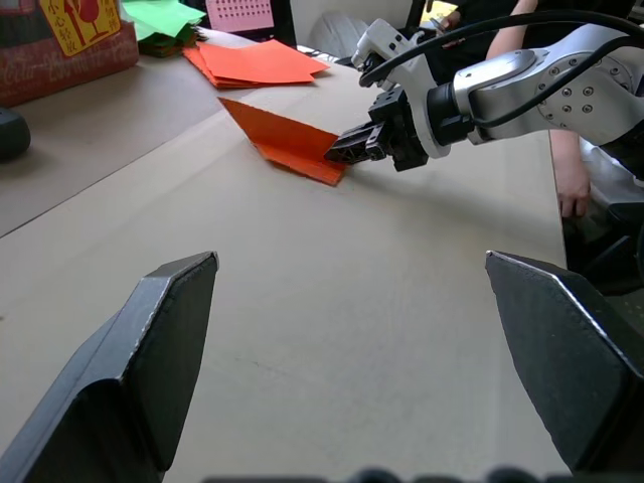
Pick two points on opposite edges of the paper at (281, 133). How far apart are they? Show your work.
Real size ≈ 4.6 cm
Opposite edges: (272, 162), (288, 117)
Size in pixels = sqrt((288 - 272)^2 + (162 - 117)^2) = 48 px
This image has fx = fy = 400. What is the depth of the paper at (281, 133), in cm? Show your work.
Depth = focal length * real size / size in pixels = 400 * 4.6 / 48 = 38.3 cm
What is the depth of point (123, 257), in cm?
27.7
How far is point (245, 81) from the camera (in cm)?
53.7
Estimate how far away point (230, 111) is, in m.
0.397
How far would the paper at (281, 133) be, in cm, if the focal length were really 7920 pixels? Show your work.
Depth = focal length * real size / size in pixels = 7920 * 4.6 / 48 = 759.0 cm
